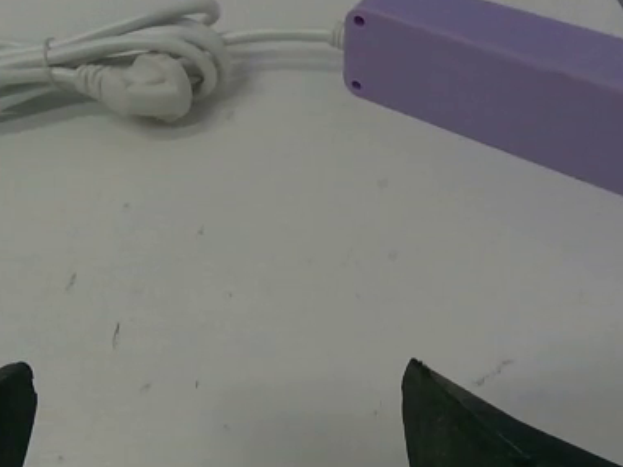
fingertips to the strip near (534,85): 201 millimetres
